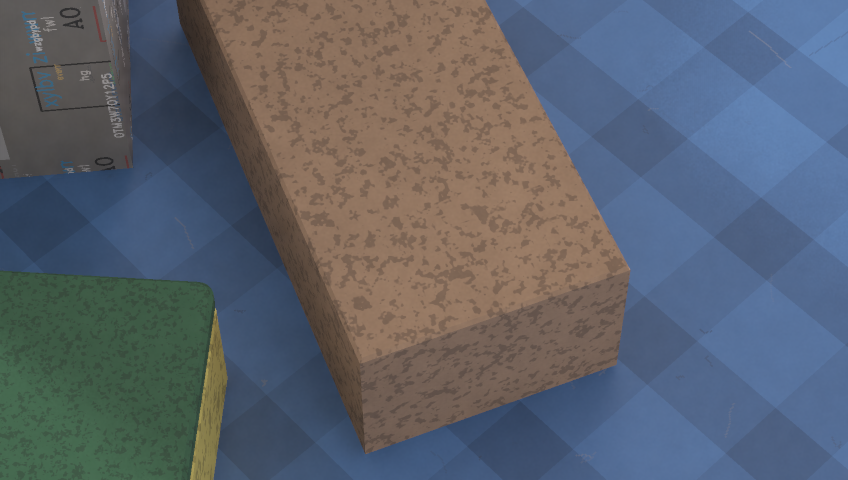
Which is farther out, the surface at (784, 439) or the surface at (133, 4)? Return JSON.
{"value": "surface at (133, 4)"}
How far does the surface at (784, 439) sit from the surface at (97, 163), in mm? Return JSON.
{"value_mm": 174}
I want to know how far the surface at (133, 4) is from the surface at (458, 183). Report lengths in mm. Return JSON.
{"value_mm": 125}
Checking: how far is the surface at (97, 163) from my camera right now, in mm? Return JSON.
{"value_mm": 495}
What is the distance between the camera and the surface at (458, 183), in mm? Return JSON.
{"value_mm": 446}
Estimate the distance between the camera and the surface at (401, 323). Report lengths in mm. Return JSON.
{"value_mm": 427}
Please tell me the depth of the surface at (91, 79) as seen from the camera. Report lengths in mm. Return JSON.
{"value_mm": 468}
